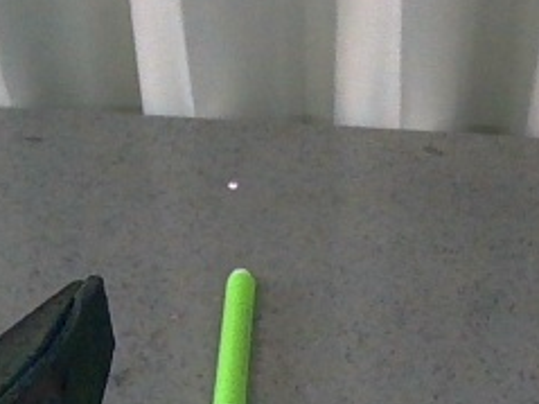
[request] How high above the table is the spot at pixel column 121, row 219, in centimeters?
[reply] 0.0
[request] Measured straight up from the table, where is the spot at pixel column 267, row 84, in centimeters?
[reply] 1.5
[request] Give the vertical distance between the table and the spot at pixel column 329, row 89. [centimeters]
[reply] 1.8
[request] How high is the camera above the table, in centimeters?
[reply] 34.7
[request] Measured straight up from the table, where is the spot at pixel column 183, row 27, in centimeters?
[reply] 8.0
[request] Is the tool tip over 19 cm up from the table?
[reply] Yes
